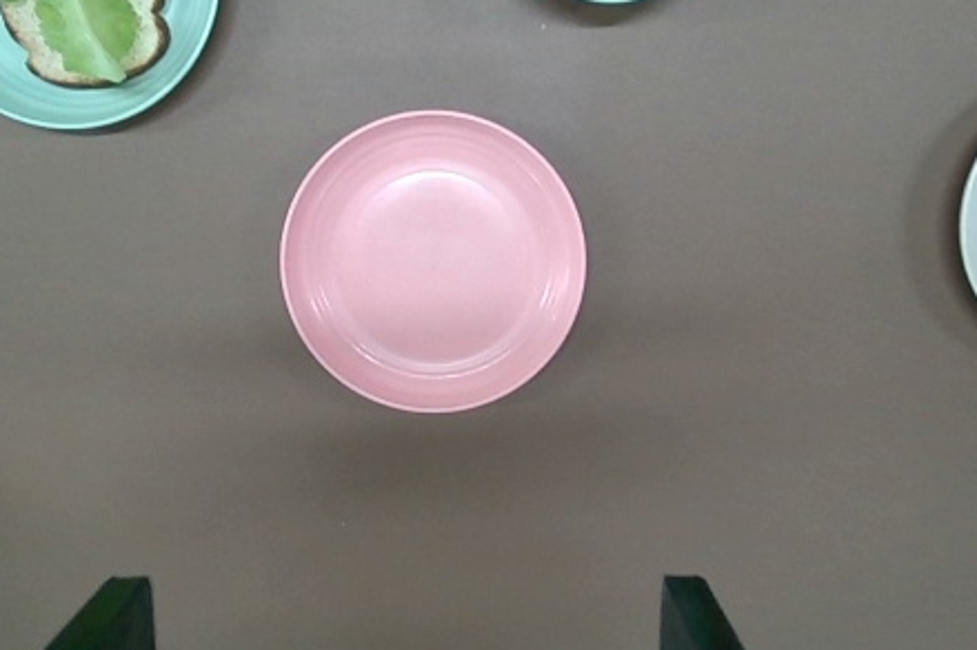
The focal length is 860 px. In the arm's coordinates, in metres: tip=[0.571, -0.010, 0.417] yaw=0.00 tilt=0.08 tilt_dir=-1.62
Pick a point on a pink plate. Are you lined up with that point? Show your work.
Pink plate: at (436, 245)
Spot straight below the gripper: (451, 260)
Gap right in the picture: about -0.010 m
Gap up in the picture: about 0.010 m
Picture right, in the arm's axes = (cos(yaw), sin(yaw)) = (cos(0.00), sin(0.00)) = (1.000, 0.000)
Picture up, in the arm's axes = (-sin(yaw), cos(yaw)) = (0.000, 1.000)
Move = gap right * picture right + gap up * picture up = -0.010 * (1.000, 0.000) + 0.010 * (0.000, 1.000) = (-0.010, 0.010) m
New position = tip + move = (0.571, -0.010) + (-0.010, 0.010) = (0.561, 0.000) m
Length of the move = sqrt((-0.010)^2 + 0.010^2) = 0.014 m
Lined up (within 0.02 m)? 0.014 < 0.02, so yes
